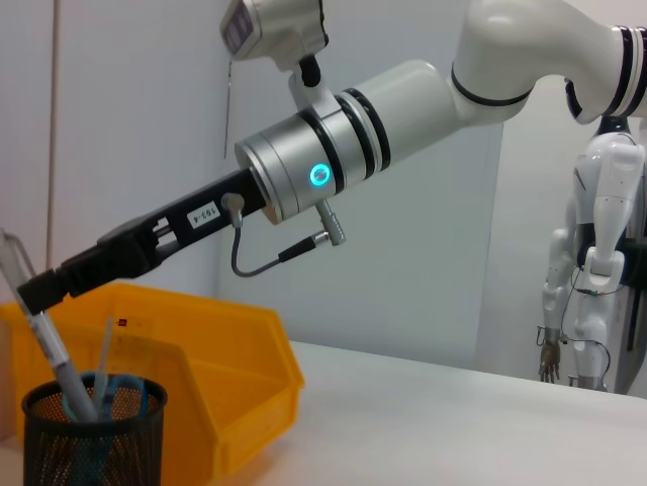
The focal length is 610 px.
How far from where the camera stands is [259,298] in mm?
935

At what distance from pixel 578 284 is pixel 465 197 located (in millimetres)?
1227

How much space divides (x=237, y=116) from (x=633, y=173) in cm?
137.7

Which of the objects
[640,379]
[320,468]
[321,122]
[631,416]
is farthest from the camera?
[640,379]

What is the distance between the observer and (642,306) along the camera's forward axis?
1.94 metres

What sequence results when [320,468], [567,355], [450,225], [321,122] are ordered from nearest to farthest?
[321,122] < [320,468] < [450,225] < [567,355]

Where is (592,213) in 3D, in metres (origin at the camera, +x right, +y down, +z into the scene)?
(0.877, -0.102, 1.973)

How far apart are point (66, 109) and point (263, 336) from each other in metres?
0.27

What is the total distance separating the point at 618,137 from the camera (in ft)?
6.24

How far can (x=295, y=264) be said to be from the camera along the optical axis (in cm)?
91.6

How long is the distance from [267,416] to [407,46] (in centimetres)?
56.8

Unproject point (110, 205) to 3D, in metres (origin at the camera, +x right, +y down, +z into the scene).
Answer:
(-0.214, -0.042, 0.644)

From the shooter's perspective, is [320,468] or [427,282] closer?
[320,468]

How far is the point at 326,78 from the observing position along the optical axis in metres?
0.88

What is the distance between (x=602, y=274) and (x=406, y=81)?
5.423ft

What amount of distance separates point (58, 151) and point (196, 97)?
0.29 m

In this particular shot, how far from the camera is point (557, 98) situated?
2533mm

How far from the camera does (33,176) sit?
52.8 cm

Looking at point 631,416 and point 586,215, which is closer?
point 631,416

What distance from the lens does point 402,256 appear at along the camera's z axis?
87.2 cm

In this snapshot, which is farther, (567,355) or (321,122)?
(567,355)

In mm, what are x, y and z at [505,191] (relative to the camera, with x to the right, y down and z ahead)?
(806, -228, 2634)

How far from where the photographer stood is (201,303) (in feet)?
1.88
